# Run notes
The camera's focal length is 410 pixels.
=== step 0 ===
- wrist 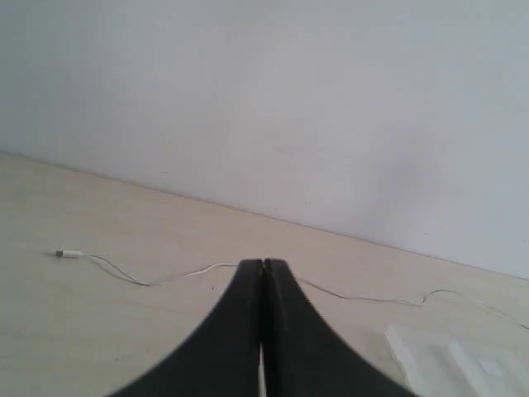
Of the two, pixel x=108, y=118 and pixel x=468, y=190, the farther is pixel x=468, y=190.
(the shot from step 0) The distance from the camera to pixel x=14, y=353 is 13 in.
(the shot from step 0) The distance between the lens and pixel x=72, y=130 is 25 in.
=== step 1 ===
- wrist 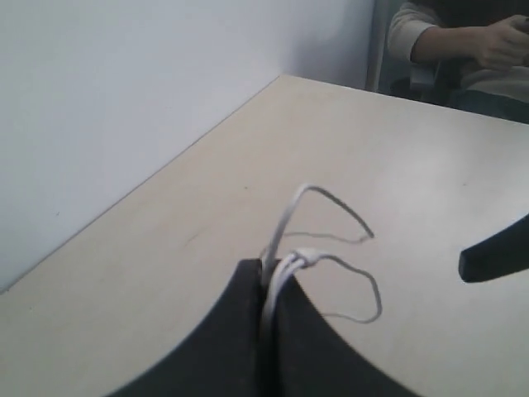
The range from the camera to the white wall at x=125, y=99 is 22 in.
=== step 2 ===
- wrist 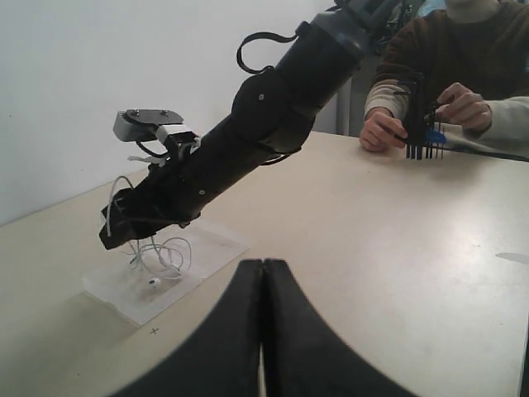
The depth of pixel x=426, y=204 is 26 in.
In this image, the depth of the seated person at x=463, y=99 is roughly 29 in.
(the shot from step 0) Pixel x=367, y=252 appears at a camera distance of 29 in.
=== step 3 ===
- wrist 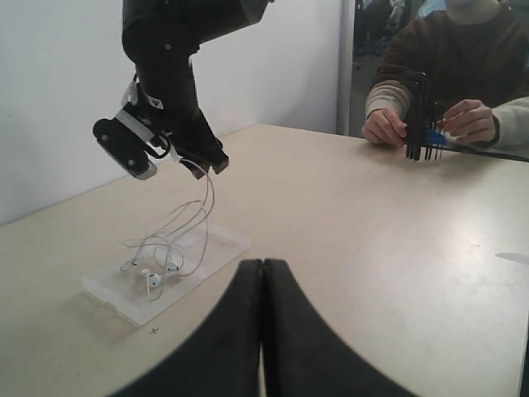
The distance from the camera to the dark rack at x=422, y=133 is 33 in.
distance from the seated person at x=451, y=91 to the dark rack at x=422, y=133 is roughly 16 in
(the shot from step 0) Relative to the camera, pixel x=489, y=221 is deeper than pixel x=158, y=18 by 8 in.
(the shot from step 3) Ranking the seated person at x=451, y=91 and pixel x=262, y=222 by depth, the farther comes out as the seated person at x=451, y=91.
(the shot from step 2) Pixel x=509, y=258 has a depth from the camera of 20 in.
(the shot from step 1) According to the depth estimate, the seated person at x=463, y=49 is 31 in from the camera.
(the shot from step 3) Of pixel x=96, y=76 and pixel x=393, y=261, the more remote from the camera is pixel x=96, y=76.
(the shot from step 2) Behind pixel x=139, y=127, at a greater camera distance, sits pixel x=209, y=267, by 4 in.
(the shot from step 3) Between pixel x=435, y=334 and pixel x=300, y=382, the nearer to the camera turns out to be pixel x=300, y=382.
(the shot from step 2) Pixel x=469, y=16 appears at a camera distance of 44 in.
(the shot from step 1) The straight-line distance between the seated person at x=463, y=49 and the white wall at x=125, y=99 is 25 in.
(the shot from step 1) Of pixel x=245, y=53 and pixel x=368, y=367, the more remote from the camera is pixel x=245, y=53.
